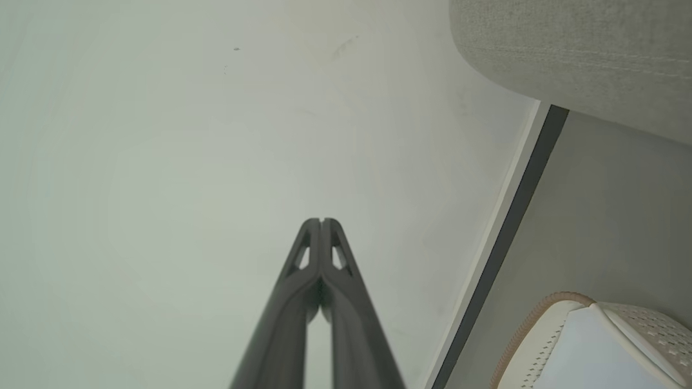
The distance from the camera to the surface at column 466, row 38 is 34.4 centimeters.
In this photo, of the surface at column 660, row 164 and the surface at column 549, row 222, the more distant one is the surface at column 549, row 222.
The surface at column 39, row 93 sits 45.6 centimeters from the camera.
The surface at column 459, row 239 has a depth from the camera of 69.5 centimeters.
